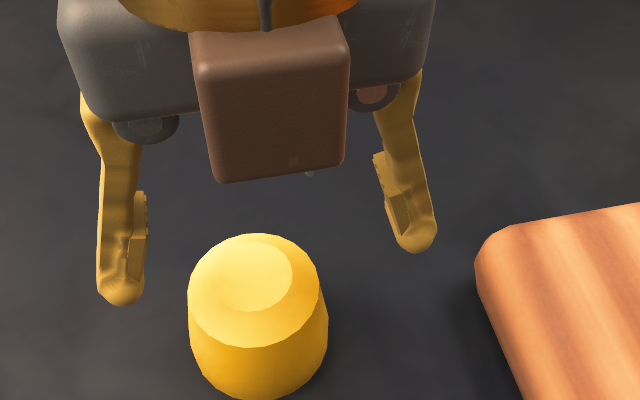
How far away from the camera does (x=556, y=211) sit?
37.1 centimetres

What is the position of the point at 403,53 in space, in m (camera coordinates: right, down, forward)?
(0.021, -0.036, 0.152)

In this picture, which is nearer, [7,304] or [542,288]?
[542,288]

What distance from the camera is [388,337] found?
0.32 metres

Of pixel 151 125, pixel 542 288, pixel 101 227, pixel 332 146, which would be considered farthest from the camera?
pixel 542 288

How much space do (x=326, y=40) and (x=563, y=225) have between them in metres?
0.22

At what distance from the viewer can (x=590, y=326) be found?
269mm

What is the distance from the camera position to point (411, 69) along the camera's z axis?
158 mm

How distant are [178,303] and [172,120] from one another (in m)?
0.18

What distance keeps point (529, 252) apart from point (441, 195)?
92 millimetres

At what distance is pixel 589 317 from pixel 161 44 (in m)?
0.22

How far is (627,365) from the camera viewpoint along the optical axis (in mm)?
258

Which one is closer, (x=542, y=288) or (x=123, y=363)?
(x=542, y=288)

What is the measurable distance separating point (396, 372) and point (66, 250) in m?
0.20

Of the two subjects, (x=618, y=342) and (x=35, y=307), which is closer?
(x=618, y=342)

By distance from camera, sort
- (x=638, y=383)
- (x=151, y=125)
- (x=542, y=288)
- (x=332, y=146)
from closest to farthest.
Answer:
1. (x=332, y=146)
2. (x=151, y=125)
3. (x=638, y=383)
4. (x=542, y=288)

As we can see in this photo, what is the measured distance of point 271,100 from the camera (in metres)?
0.13

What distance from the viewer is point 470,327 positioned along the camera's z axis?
1.061 feet

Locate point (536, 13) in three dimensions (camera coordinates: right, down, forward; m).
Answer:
(0.175, -0.151, 0.495)

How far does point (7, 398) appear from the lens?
298 mm

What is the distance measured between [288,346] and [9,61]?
0.33m

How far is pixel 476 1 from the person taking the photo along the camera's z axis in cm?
50.5

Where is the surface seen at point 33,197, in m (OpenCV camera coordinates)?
(-0.175, -0.002, 0.374)
